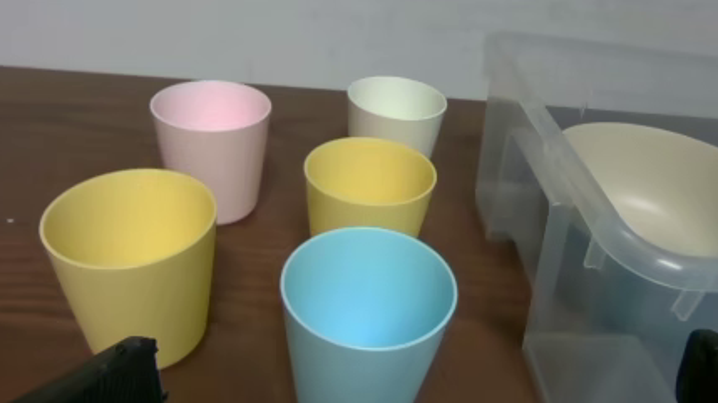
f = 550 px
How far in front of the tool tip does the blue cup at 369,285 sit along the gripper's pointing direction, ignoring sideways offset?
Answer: 151 mm
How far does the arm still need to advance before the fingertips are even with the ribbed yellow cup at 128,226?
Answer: 178 mm
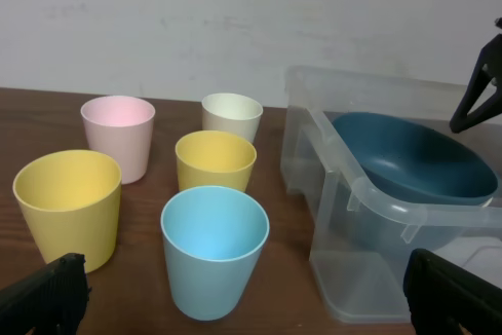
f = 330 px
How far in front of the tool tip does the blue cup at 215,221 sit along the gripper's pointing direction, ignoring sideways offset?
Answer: 151 mm
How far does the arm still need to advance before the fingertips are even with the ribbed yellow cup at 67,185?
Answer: 178 mm
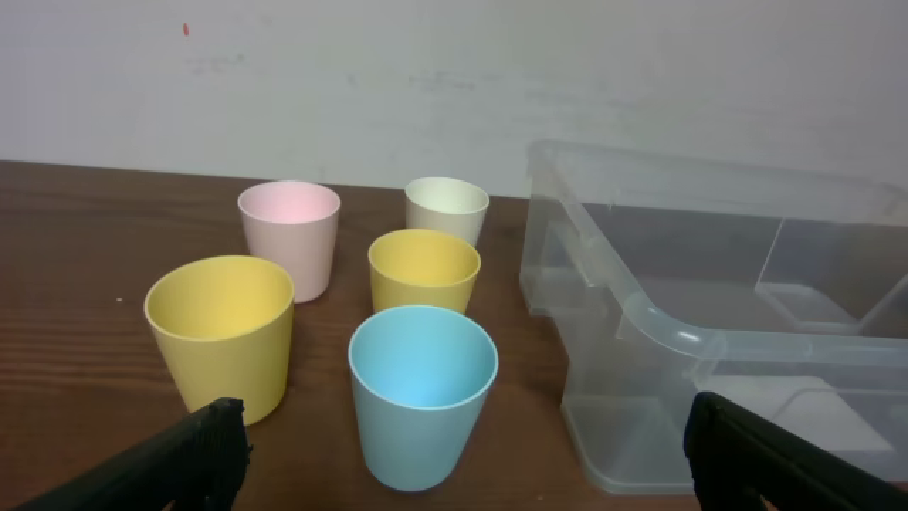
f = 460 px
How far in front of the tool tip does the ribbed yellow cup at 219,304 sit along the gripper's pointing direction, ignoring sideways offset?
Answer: 176 mm
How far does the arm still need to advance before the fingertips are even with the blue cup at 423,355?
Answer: 152 mm
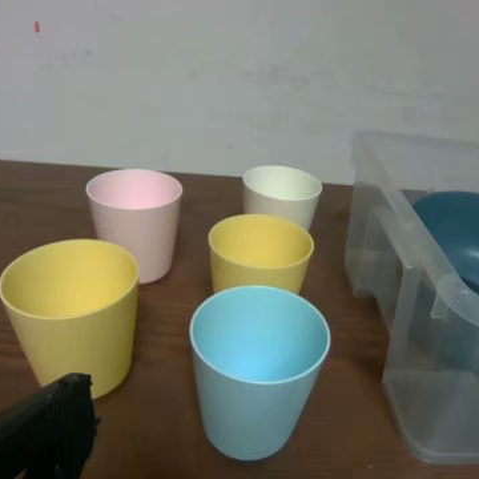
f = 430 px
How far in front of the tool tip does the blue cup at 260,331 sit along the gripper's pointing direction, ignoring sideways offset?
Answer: 151 mm
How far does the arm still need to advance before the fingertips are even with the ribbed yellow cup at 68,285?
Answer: 178 mm
